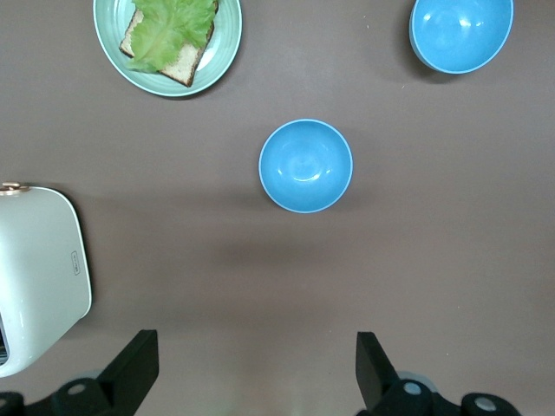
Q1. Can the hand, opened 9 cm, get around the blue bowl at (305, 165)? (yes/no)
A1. no

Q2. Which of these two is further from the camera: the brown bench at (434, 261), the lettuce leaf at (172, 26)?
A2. the brown bench

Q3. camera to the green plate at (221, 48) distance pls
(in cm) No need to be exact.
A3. 48 cm

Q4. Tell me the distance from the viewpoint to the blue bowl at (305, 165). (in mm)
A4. 514 mm

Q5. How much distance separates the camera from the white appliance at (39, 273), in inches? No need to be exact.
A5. 17 in

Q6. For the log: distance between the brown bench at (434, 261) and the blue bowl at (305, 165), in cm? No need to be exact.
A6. 28 cm

